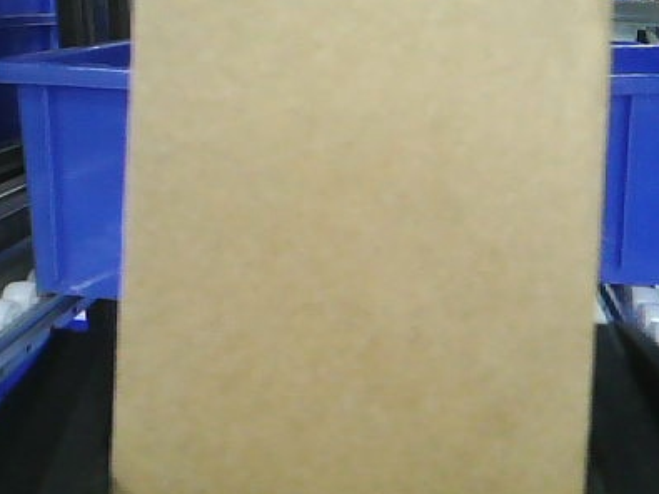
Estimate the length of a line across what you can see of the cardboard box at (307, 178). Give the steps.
Actual size ≈ 4.6 cm
Edges: (127, 169), (603, 193)
Apparent size = √((603 − 127)² + (193 − 169)²) = 477 px
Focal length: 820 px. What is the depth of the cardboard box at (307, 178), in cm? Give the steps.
Depth = focal length × actual size / apparent size = 820 × 4.6 / 477 = 7.9 cm
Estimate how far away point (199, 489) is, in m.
0.083
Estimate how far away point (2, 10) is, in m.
0.974
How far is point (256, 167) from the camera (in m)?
0.079
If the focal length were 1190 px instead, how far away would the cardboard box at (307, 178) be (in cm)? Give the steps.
Depth = focal length × actual size / apparent size = 1190 × 4.6 / 477 = 11.5 cm
